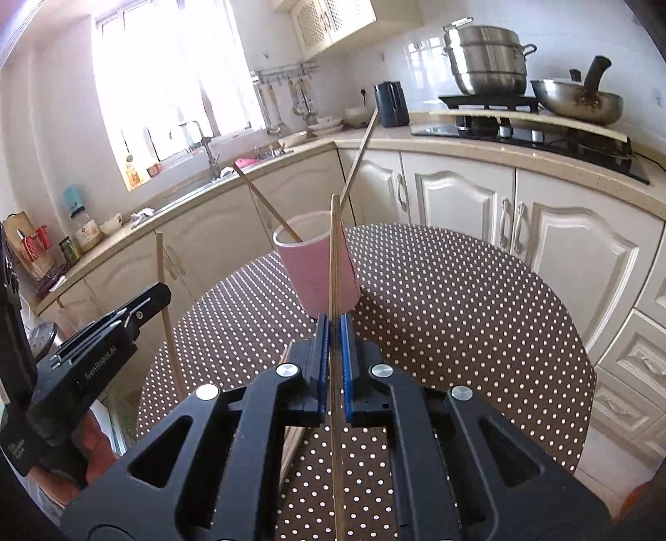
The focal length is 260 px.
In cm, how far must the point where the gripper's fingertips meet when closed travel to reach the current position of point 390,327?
16.9

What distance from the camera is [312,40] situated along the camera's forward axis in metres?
1.155

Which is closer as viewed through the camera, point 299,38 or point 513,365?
point 513,365

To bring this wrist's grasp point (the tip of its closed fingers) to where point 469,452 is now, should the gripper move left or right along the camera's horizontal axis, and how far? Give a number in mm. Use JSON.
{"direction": "right", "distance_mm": 32}

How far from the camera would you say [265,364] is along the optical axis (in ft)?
0.903

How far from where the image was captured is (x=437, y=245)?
388 millimetres

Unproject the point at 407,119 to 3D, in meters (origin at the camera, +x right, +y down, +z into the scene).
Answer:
(0.344, -0.649, 1.067)

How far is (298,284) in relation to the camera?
295 mm

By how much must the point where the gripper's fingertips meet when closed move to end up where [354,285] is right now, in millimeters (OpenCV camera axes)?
(22, 0, 188)

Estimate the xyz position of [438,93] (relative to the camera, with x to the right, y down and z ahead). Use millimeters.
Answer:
(547, -867, 1090)

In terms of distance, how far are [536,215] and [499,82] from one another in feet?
1.422

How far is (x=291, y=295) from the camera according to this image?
1.231 feet

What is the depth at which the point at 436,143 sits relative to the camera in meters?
0.635

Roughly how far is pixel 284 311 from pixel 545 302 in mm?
346

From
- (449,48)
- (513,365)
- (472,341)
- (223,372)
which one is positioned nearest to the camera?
(513,365)

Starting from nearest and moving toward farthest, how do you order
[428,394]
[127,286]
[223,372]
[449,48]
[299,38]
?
[428,394] < [223,372] < [449,48] < [127,286] < [299,38]

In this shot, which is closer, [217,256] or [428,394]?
[428,394]

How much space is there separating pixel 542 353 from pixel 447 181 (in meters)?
0.610

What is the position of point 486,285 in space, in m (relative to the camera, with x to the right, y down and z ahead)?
(0.193, 0.038, 0.286)

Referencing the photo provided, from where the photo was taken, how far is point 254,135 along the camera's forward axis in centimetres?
140.1

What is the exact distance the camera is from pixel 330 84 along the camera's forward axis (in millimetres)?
1479

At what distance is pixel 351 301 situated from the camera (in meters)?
0.318

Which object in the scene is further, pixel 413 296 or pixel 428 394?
pixel 413 296

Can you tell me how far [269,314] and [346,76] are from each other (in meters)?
1.783

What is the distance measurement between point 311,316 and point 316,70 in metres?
1.706

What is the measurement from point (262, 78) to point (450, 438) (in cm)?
174.8

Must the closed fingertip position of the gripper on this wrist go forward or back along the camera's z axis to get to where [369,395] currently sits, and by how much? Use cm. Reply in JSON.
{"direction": "back", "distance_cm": 5.8}
